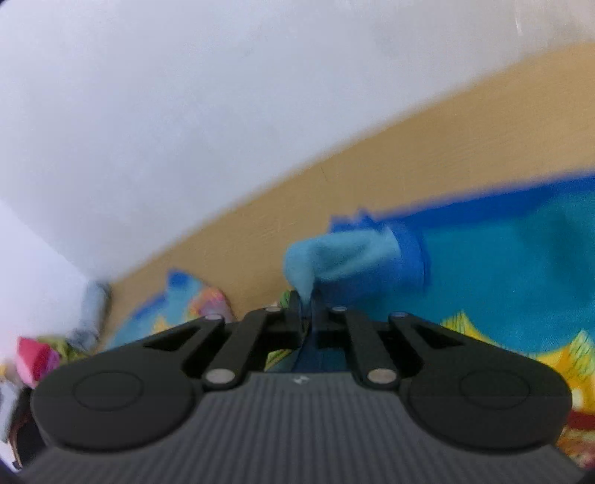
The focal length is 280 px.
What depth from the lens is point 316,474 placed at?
0.04 meters

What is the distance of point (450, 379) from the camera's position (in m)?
0.06

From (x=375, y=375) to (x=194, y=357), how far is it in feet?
0.16

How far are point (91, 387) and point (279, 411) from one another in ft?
0.15

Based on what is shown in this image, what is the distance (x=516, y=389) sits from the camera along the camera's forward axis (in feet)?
0.15

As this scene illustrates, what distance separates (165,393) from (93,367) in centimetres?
2.5

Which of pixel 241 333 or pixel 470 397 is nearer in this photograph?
pixel 470 397

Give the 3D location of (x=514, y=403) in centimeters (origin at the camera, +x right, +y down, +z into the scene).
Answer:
(4.9, 3.4, 4.3)

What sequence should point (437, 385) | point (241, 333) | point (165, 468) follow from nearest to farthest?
1. point (165, 468)
2. point (437, 385)
3. point (241, 333)

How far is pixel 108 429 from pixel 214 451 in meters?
0.02

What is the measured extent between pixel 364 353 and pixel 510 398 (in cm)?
4.2

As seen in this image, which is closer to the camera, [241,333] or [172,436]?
[172,436]

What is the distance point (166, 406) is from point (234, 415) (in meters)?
0.01

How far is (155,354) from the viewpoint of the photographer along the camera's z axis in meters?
0.07

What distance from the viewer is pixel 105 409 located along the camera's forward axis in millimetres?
42

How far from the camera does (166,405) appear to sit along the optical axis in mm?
48

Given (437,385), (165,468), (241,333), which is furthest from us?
(241,333)

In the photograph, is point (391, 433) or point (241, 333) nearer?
point (391, 433)

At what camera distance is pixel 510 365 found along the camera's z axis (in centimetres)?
5.6

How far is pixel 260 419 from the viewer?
0.05m

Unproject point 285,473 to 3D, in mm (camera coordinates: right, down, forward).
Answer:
(-3, 36, 36)

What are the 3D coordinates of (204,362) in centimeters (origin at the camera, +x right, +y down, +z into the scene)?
(-2.9, 3.1, 7.4)

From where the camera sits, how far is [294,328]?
0.324 feet
